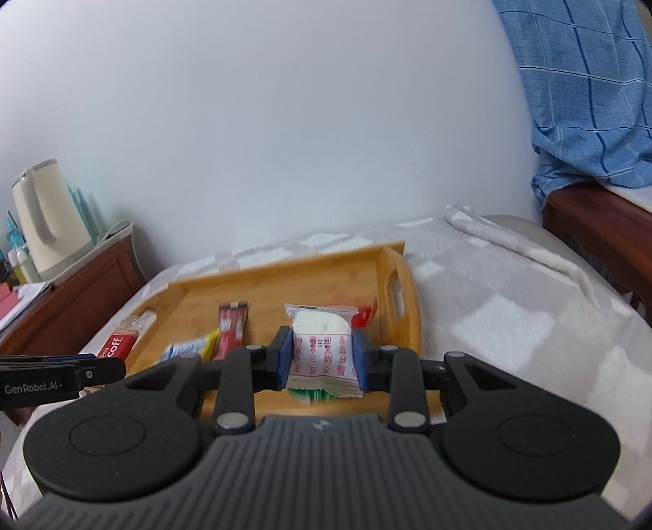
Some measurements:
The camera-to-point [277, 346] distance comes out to 0.109 m.
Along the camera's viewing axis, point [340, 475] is 0.042 m out.
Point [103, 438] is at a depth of 0.041 m.
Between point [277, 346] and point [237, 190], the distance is 0.576 m.
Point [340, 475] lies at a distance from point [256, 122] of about 0.616 m.
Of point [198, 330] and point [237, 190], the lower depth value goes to point [198, 330].
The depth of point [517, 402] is 0.055 m.
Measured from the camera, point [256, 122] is 0.558 m away.
